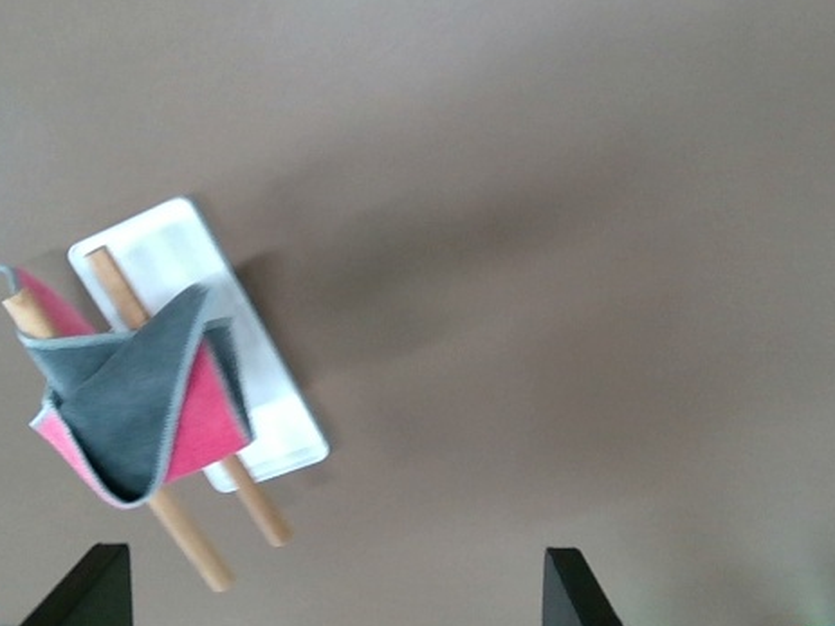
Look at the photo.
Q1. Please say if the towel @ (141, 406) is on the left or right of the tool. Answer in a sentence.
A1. With the gripper as reference, the towel @ (141, 406) sits to the left.

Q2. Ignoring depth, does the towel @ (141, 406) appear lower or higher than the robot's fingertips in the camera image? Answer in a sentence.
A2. The towel @ (141, 406) is higher in the camera image.

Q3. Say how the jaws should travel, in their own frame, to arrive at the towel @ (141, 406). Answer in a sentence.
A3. Move the gripper 5.3 inches left, 1.0 inches down and 9.8 inches forward.

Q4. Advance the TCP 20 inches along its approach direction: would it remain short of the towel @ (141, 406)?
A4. no

